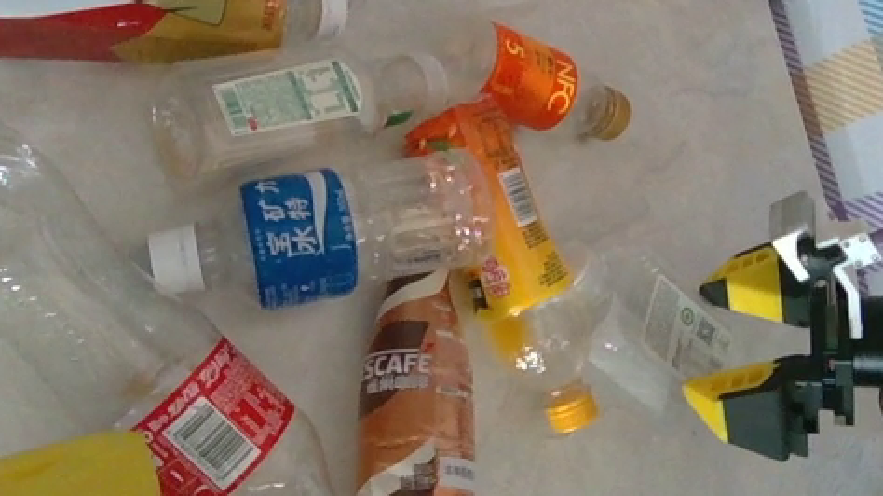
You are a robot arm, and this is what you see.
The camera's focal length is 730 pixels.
Input: If a robot wrongly reported which side of the green-and-white label at (315, 92) the white cap at (176, 263) is on, what did it report, right or left?
Output: Right
Input: A scan reads the image's pixels row by row starting from the bottom. Which does it reach first, the green-and-white label at (315, 92) or the white cap at (176, 263)?
Output: The white cap
Input: With x increasing to the right across the image, is the x-coordinate of the white cap at (176, 263) greater than that of the green-and-white label at (315, 92)?
Output: No
